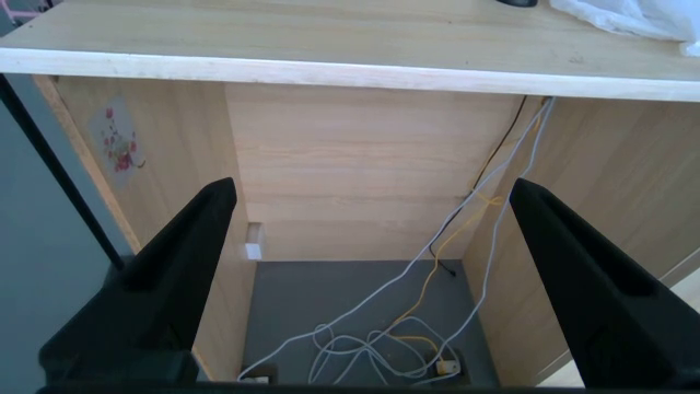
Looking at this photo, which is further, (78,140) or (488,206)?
(488,206)

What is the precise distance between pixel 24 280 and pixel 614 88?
63.74 inches

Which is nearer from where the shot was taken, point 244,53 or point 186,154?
point 244,53

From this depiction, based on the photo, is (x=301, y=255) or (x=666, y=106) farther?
(x=301, y=255)

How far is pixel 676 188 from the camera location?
0.56m

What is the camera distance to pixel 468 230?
120.1 cm

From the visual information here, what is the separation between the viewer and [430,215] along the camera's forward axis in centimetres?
114.5

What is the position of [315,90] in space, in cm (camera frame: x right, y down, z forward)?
(-7.6, -26.7, 81.1)

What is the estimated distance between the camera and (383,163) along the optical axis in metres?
0.98

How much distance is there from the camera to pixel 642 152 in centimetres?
61.7

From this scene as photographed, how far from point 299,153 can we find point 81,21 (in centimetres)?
65.7

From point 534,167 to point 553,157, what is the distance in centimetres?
7.3

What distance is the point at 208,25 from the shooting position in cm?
29.0

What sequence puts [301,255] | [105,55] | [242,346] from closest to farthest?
1. [105,55]
2. [242,346]
3. [301,255]

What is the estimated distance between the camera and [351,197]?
3.493ft

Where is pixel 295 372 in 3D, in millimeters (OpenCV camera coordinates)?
(-154, 479, 1043)

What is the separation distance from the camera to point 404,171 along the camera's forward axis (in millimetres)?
1004

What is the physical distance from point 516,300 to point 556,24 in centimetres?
80.0

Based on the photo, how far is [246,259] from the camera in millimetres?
1076

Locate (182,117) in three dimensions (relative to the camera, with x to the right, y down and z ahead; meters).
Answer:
(-0.260, -0.141, 0.554)

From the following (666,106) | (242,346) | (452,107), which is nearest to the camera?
(666,106)

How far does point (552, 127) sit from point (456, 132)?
8.62 inches

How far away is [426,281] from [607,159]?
0.70 meters
